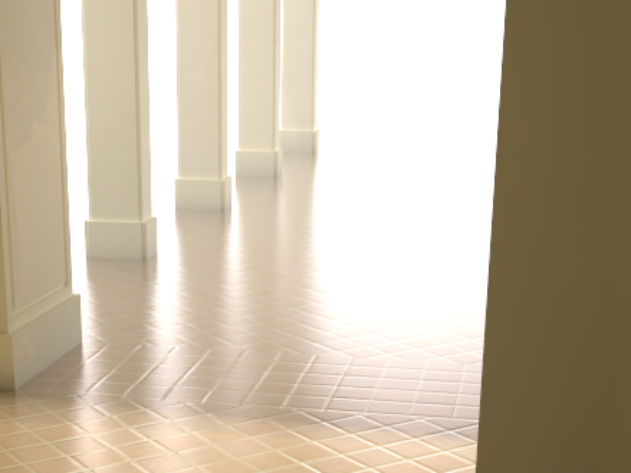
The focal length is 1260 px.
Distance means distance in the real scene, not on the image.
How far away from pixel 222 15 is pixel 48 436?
10.5 m

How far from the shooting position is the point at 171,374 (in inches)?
384

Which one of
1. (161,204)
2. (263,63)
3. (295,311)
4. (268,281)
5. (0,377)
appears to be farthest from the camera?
(263,63)

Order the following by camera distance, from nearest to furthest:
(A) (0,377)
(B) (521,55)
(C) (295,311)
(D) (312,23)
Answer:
1. (B) (521,55)
2. (A) (0,377)
3. (C) (295,311)
4. (D) (312,23)

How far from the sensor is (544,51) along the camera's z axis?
3.91 meters

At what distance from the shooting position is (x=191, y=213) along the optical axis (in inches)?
703

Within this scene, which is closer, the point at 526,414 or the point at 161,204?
the point at 526,414

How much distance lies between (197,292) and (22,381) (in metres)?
3.53

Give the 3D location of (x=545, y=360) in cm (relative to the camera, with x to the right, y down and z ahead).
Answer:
(72, 40, 406)

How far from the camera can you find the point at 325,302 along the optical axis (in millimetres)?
12335

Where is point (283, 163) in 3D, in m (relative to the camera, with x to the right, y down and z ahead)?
(-0.61, -1.32, 23.89)

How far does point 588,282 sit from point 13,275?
6.17 meters

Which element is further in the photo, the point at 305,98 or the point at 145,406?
the point at 305,98

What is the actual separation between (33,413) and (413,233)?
8330 mm

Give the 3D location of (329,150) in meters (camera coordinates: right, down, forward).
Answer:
(0.26, -1.69, 26.12)

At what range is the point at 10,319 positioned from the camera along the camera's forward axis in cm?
929

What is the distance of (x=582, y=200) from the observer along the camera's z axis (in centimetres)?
396

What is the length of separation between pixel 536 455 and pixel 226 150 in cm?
1449

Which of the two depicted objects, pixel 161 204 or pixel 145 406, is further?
pixel 161 204

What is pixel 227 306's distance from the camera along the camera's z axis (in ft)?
39.7

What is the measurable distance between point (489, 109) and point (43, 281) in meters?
27.7

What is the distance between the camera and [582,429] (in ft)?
13.4

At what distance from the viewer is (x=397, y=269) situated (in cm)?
1399
